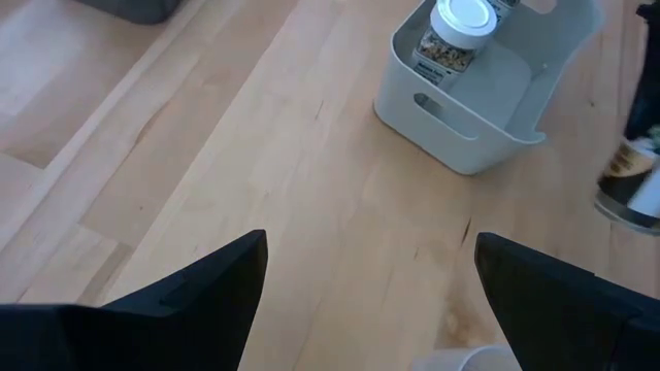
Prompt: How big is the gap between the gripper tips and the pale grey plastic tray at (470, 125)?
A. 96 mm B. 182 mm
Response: B

